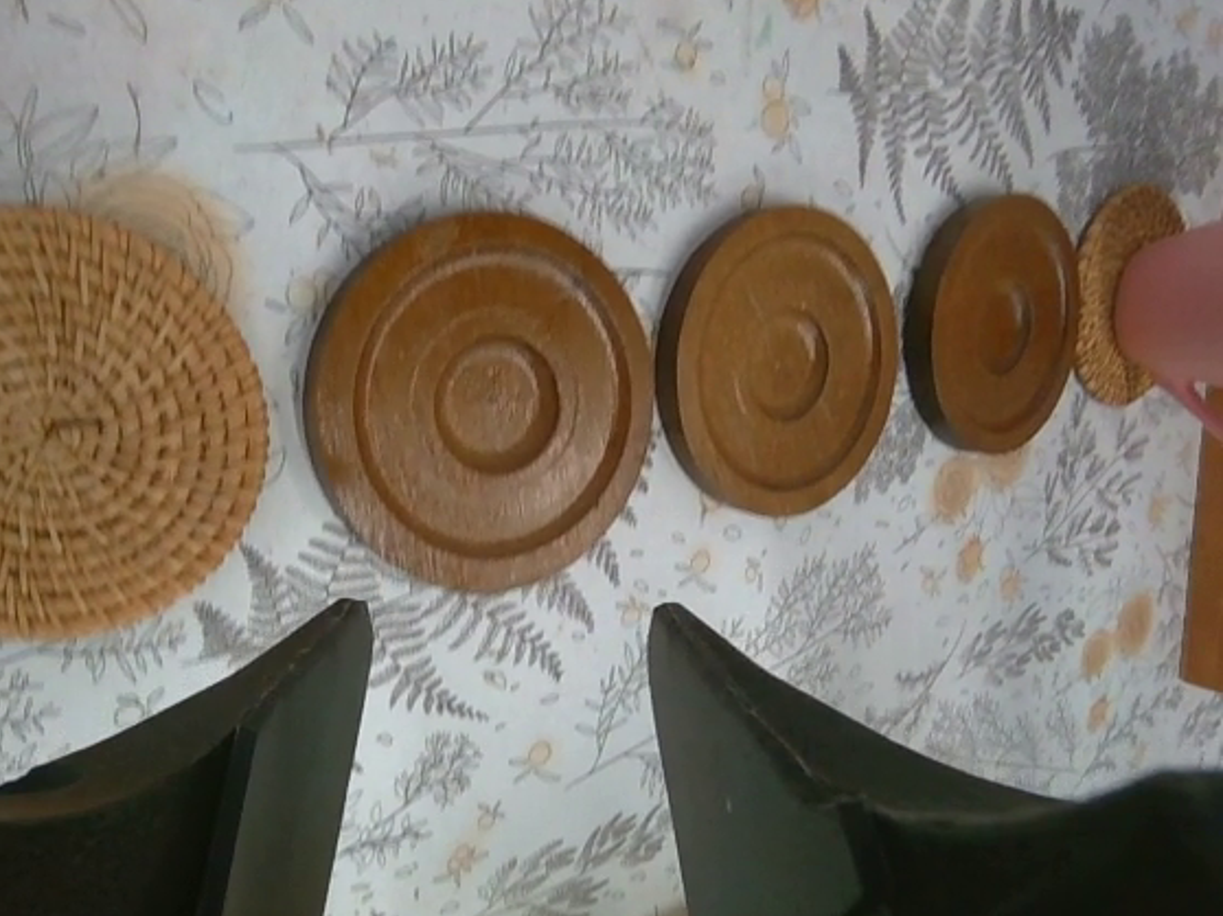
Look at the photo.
[request] Quick one: is the wooden coaster at pixel <481, 375> under 40 mm wide? Answer yes or no.
[reply] no
[request] I need the actual distance from the woven tan coaster at pixel <47, 415> to the cup at pixel <1171, 279>, not the on-screen one.
[reply] Just about 450 mm.
[request] Please report the distance between the lens and the wooden coaster at pixel <481, 375>.
[reply] Estimated at 246 mm.
